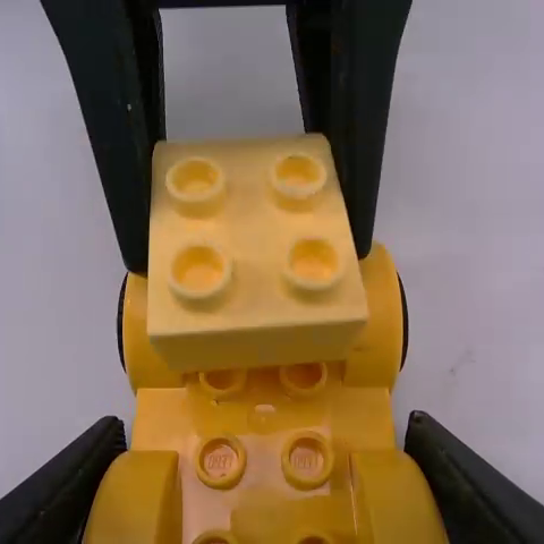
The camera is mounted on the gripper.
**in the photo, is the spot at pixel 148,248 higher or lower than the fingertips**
higher

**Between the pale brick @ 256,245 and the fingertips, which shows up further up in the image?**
the pale brick @ 256,245

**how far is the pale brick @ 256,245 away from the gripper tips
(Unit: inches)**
~1.8 in

